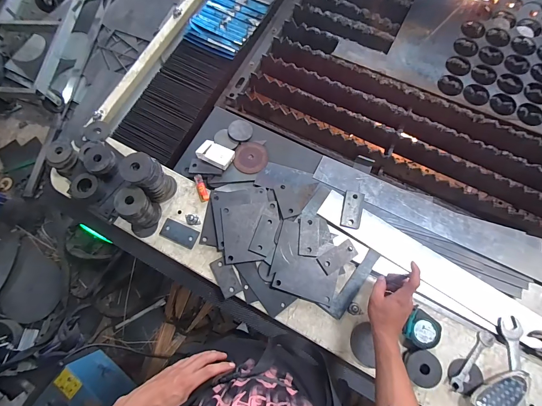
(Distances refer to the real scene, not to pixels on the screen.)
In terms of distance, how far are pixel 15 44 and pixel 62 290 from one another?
160.3cm

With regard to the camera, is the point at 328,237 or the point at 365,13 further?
the point at 365,13

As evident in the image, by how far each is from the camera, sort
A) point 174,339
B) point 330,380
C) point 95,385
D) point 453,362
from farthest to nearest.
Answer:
point 174,339 → point 95,385 → point 453,362 → point 330,380

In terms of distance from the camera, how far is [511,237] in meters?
0.77

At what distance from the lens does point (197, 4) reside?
98.1 cm

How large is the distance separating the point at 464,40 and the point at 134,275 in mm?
1721

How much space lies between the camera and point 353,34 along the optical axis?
95.2 centimetres

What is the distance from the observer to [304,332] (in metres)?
0.69

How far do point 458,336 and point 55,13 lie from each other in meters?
2.83

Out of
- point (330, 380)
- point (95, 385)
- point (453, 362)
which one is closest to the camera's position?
point (330, 380)

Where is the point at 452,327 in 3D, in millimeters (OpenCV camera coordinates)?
(430, 295, 694)

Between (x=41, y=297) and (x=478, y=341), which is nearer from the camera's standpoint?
(x=478, y=341)

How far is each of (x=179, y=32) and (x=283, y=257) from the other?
2.778 feet

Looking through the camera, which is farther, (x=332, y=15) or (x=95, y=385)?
(x=95, y=385)

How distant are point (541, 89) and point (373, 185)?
604 mm

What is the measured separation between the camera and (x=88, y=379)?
116.5cm

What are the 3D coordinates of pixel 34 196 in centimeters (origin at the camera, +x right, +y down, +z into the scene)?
(-136.6, -3.9, 158.8)

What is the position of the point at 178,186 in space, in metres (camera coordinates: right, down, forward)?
(-0.260, -0.045, 0.788)

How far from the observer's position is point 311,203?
2.515ft

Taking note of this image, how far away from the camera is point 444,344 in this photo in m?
0.68

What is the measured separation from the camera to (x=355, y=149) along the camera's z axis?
86.1 centimetres

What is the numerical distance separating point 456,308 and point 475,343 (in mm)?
80

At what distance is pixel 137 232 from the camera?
0.75 m
